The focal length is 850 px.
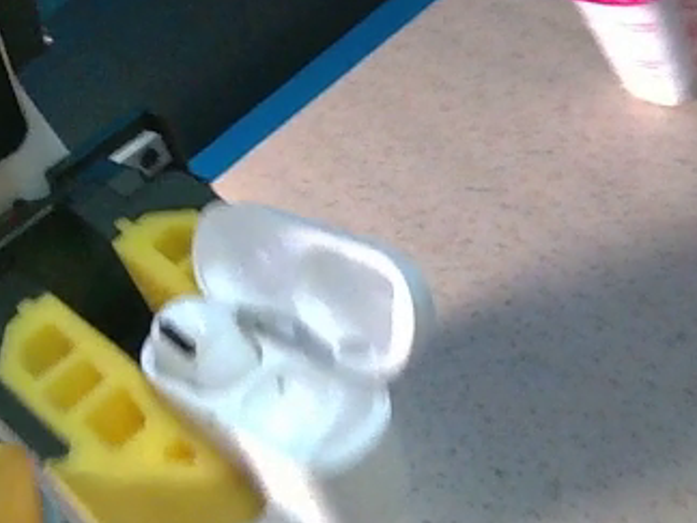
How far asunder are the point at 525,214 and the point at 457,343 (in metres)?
0.091

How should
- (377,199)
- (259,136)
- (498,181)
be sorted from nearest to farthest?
(498,181) → (377,199) → (259,136)

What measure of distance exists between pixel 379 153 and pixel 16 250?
42.2 centimetres

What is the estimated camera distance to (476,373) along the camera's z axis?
1.435ft

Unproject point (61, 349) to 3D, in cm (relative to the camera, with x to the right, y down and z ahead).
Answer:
(-6.0, 1.8, 18.1)

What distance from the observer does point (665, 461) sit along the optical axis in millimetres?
359

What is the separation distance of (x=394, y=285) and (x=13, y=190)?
0.373 feet

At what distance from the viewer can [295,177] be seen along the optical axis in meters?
0.634

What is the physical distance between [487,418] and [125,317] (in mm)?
242

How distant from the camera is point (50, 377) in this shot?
0.173 meters

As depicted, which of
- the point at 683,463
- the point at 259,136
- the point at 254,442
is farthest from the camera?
the point at 259,136

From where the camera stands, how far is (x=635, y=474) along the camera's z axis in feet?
1.189

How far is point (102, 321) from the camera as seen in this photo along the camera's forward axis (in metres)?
0.217

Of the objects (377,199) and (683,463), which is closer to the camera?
(683,463)

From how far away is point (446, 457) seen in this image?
1.362 feet

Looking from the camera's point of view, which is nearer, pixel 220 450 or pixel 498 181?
pixel 220 450

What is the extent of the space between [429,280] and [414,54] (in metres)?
0.243

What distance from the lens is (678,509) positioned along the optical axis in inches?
13.57

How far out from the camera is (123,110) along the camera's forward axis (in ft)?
2.327

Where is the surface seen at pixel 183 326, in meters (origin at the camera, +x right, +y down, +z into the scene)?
(-0.031, 0.012, 0.161)

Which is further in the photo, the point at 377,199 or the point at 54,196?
the point at 377,199

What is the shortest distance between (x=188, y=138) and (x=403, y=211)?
0.279 m

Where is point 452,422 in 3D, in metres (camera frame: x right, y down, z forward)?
(0.052, 0.079, 0.426)
